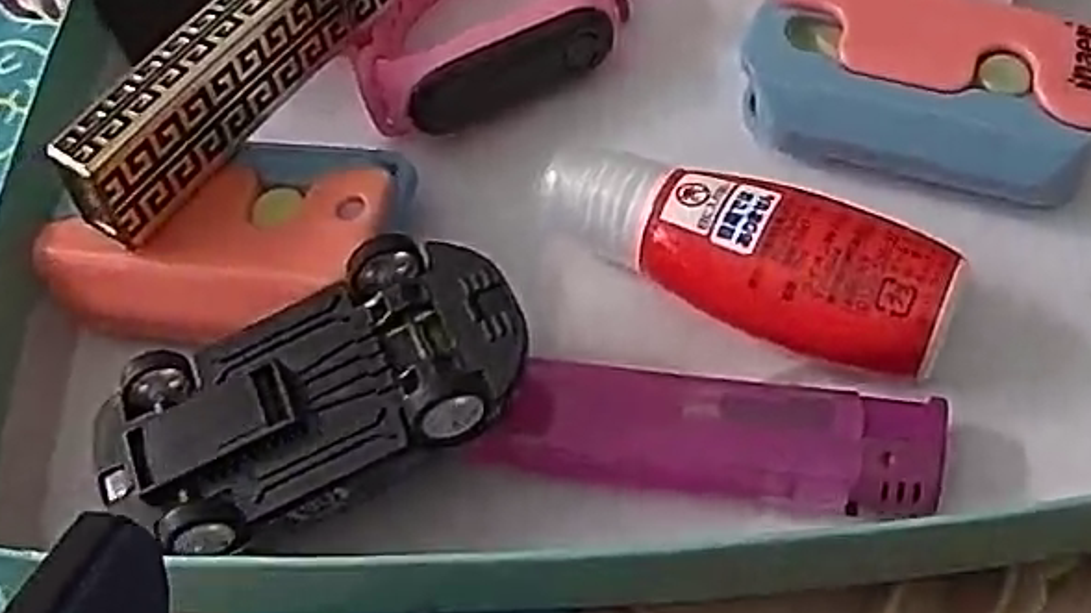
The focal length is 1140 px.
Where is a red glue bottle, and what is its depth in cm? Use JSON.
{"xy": [791, 267], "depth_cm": 18.1}
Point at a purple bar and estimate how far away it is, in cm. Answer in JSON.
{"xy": [823, 450], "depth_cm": 17.3}
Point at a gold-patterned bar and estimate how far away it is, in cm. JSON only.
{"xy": [134, 158], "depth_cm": 18.2}
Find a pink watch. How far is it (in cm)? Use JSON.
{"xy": [554, 41], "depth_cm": 22.1}
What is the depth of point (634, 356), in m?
0.196
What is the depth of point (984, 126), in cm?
19.8
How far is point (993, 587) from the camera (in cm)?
16.8
